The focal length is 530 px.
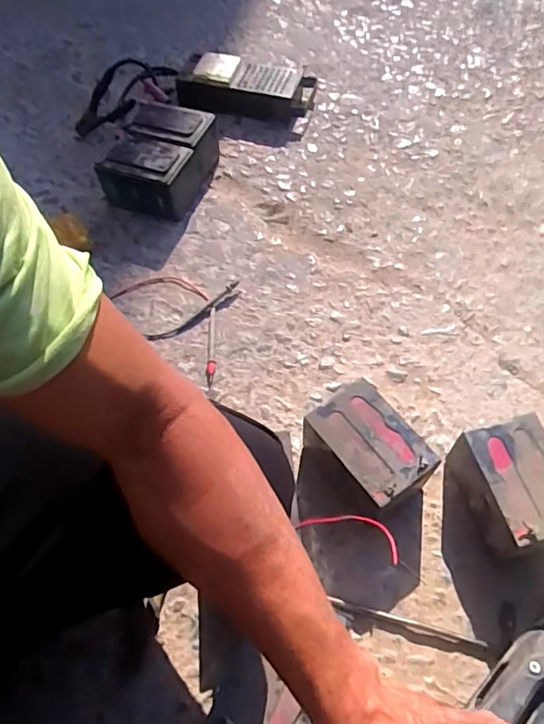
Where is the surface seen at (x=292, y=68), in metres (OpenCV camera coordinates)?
(0.045, -0.629, 1.157)

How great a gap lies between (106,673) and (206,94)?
1.04 meters

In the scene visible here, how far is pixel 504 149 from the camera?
42.56 inches

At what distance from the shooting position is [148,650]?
2.060ft

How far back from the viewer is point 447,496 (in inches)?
28.71

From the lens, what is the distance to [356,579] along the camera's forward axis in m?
0.66

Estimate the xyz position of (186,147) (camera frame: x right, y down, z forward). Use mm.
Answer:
(-149, -377, 949)

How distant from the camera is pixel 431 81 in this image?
1.20 meters

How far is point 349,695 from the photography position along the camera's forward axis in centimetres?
33.1

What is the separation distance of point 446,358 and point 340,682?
588 mm

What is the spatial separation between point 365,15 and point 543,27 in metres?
0.43

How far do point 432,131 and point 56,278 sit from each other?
103.6 cm

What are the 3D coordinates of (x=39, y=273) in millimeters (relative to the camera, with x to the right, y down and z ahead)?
(-117, -44, 273)

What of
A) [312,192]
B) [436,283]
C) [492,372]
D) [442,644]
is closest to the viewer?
[442,644]

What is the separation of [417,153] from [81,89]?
766 millimetres

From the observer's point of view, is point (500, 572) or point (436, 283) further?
point (436, 283)

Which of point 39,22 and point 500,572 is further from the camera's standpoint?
point 39,22

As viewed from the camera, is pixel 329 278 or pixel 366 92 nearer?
pixel 329 278

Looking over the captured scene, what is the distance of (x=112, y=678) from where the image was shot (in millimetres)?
608

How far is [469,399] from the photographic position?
78.8 cm

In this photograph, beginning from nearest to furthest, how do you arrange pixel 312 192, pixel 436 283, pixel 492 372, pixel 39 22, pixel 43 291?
pixel 43 291 < pixel 492 372 < pixel 436 283 < pixel 312 192 < pixel 39 22

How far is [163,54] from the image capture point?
1.29 meters

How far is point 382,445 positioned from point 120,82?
3.441 ft
